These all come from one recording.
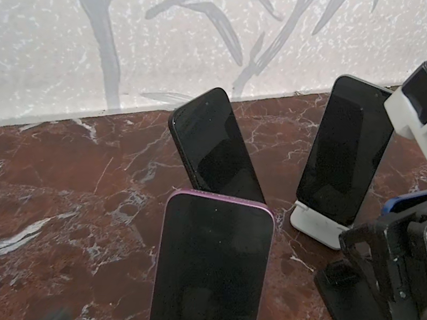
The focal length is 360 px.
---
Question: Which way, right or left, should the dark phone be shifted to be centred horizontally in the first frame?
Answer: left

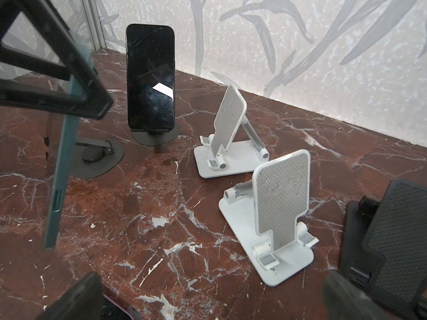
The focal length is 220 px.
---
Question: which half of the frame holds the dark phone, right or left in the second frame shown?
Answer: left

